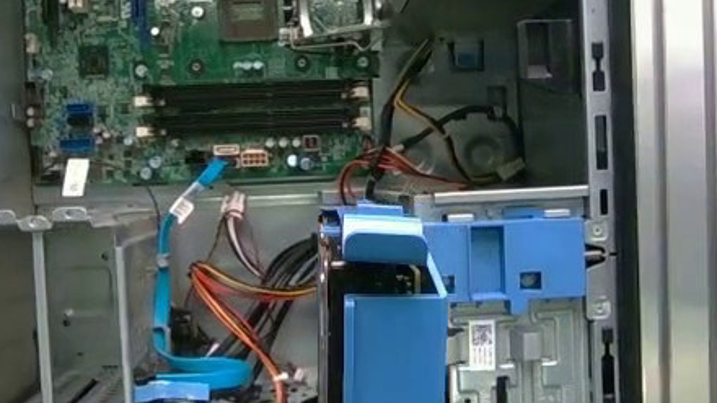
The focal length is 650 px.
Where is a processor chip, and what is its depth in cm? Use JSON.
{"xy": [245, 2], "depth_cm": 45.2}
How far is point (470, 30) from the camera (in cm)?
42.5
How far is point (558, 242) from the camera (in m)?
0.311
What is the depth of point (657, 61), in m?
0.490
